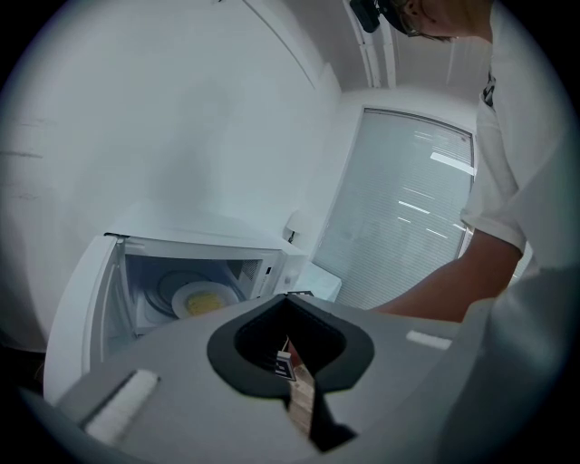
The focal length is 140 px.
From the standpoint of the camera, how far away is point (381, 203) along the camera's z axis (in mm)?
931

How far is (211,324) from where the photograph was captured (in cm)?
5.9

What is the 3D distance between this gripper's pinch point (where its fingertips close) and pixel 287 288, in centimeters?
31.2

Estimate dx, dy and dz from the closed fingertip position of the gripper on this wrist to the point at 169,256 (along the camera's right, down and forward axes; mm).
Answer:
(-205, -11, 74)

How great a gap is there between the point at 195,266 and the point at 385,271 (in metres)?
1.18

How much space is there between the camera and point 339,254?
3.551ft

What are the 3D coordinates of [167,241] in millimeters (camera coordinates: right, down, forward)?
(-194, 16, 176)

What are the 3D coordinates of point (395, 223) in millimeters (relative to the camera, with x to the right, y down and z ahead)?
(798, -61, 875)

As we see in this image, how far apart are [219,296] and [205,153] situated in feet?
1.88

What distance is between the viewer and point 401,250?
0.84 meters

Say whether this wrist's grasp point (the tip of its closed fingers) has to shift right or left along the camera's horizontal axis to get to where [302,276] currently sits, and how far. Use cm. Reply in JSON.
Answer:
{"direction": "right", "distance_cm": 7.6}

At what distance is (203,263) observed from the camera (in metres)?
0.46

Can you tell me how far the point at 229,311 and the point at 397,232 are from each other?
1.16m

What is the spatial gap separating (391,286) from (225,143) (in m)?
1.39

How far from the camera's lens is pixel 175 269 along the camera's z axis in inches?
15.10

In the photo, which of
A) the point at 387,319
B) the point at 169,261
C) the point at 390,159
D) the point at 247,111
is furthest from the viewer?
the point at 390,159

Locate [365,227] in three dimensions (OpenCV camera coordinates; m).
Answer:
(0.600, -0.028, 0.989)

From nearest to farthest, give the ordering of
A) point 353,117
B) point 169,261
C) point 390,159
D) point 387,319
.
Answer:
point 387,319 → point 169,261 → point 390,159 → point 353,117

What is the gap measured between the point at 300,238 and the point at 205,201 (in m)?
0.84

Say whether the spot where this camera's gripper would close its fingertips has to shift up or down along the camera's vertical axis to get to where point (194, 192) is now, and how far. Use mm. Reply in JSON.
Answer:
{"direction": "up", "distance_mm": 228}

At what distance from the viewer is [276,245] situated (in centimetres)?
38.0

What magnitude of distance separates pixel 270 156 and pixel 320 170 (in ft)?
1.87

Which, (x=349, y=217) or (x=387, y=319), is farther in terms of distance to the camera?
(x=349, y=217)

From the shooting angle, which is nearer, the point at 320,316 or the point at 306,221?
the point at 320,316

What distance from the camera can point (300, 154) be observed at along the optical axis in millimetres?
965

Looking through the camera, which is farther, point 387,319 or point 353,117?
point 353,117

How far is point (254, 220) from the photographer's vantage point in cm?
89.1
